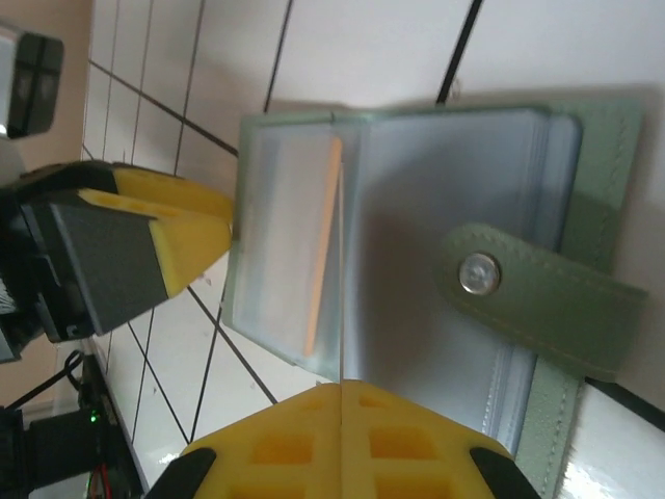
Of the two, the spot at (530, 62) and the spot at (377, 439), the one nearest the camera is the spot at (377, 439).
Of the two, the spot at (21, 384) and the spot at (257, 390), the one nearest the camera is the spot at (257, 390).
Of the two, the spot at (217, 389) and the spot at (365, 456), the one nearest the camera is the spot at (365, 456).
From the lens, the spot at (90, 86) is about 0.481 metres away.
The distance of the spot at (90, 86) from the spot at (530, 62) is about 0.524 metres.
From the spot at (365, 456) to the spot at (217, 389) it is 0.207 metres.
